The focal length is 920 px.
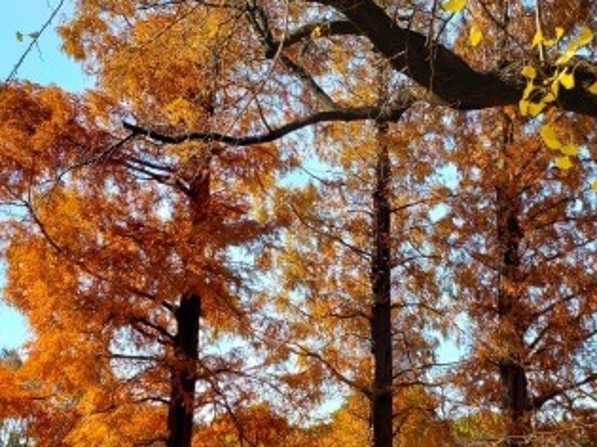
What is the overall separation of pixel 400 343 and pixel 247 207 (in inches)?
146

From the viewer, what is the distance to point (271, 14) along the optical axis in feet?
18.2

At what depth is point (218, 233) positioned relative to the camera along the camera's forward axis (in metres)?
13.0

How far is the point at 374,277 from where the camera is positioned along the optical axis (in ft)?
49.1

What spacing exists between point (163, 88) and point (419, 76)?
29.3 ft

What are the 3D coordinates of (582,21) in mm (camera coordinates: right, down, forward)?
(2584, -1836, 8154)

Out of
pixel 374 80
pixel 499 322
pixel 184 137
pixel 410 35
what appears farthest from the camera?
pixel 499 322

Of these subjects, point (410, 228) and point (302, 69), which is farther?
point (410, 228)

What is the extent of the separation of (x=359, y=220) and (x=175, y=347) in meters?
3.50

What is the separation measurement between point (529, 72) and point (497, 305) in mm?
11790

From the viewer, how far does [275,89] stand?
6.25 m

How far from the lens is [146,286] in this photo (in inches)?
516

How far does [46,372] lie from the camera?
42.5 feet

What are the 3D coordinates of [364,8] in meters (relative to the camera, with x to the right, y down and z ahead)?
(0.27, -0.89, 3.79)

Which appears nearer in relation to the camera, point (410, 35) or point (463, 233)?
point (410, 35)

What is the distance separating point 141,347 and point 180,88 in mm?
4046

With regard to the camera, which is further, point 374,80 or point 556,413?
point 556,413

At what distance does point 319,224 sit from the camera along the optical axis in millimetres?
14409

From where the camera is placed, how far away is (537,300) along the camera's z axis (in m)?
13.2

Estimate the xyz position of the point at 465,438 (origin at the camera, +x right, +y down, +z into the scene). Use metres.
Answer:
(2.62, 3.38, 14.45)

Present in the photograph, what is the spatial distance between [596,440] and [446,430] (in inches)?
118

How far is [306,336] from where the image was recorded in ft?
48.5

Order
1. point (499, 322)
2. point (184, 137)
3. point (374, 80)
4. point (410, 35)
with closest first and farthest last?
point (410, 35) < point (184, 137) < point (374, 80) < point (499, 322)
